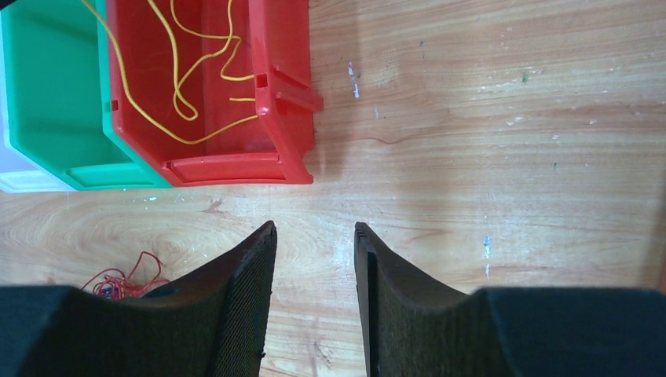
Q1. left or right for the green plastic bin near x=56, y=45
Return JSON.
A1. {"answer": "left"}

Q2. In which direction and by how much should the end effector translate sideways to align with the red bin near x=253, y=155? [centimeters] Roughly is fine. Return JSON. Count left as positive.
A2. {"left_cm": 4}

Q3. What's the distance to the red bin near x=253, y=155 from the camera position? [centimeters] Roughly is fine. Return JSON.
A3. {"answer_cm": 22}

